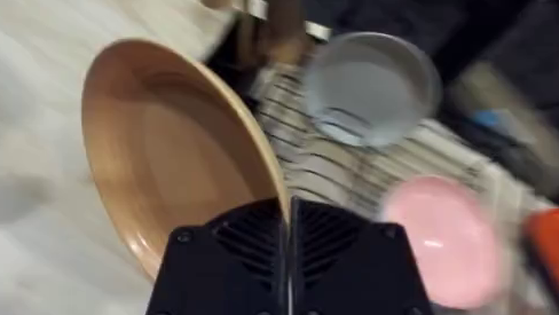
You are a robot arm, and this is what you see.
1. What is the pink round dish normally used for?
It is normally used for holding or serving food.
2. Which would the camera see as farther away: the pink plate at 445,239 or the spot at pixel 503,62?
spot at pixel 503,62
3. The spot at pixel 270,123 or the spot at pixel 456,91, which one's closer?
spot at pixel 270,123
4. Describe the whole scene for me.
A black two-fingered gripper holds an orange-brown dish by its rim over a pale surface. Beyond it, a grey-white round dish and a pink one rest on or near a light cloth with dark stripes. The picture is blurry, with dark, cluttered areas towards the top and right.
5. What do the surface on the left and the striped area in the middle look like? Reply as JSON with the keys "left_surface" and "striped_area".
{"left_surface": "pale, whitish surface", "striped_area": "light with dark stripes, like a cloth"}
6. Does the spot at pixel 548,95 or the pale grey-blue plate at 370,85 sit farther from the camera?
spot at pixel 548,95
